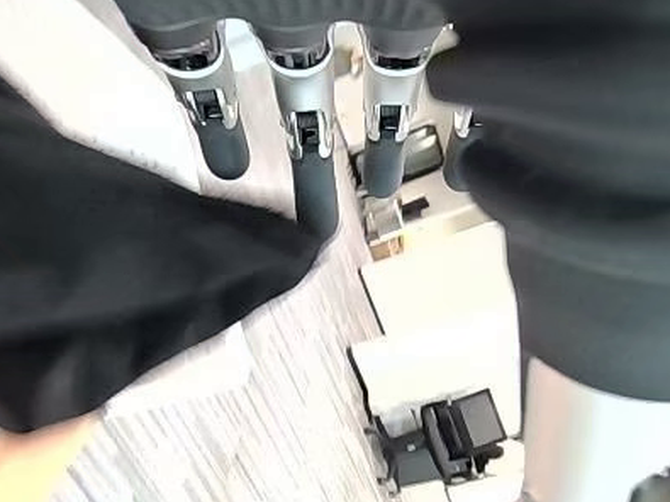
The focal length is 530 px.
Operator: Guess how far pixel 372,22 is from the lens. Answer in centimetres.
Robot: 8.4 centimetres
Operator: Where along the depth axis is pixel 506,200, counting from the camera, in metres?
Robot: 0.070 metres
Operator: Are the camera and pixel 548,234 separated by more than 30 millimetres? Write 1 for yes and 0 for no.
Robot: 1
